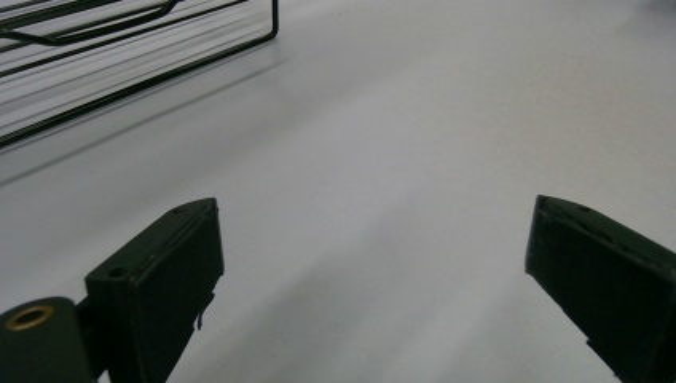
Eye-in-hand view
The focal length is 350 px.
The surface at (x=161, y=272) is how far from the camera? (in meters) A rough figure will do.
The depth is 0.07 m.

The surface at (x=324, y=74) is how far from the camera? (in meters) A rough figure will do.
The depth is 0.22 m.

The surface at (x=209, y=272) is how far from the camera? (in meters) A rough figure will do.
The depth is 0.09 m.

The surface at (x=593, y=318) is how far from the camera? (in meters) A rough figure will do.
The depth is 0.07 m.

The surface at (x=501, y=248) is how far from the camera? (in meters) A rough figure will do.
The depth is 0.16 m.

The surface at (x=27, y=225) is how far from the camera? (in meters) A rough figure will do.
The depth is 0.15 m.

